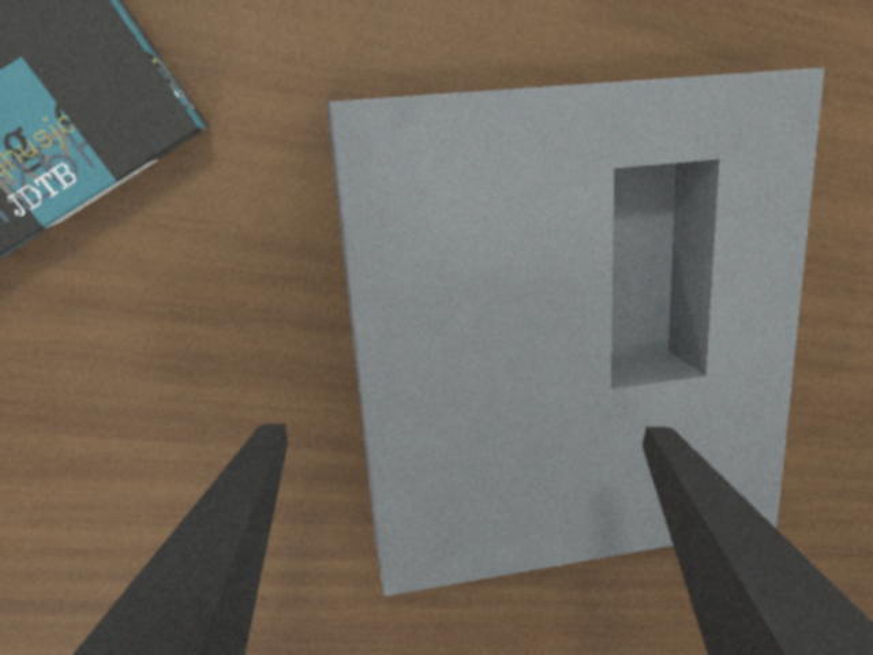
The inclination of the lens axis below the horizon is 70 deg.
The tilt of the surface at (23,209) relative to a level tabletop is 0 deg.
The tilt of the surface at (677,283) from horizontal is 88 deg.
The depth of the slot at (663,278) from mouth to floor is 2.2 cm.
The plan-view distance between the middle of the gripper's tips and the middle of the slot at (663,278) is 6.7 cm.
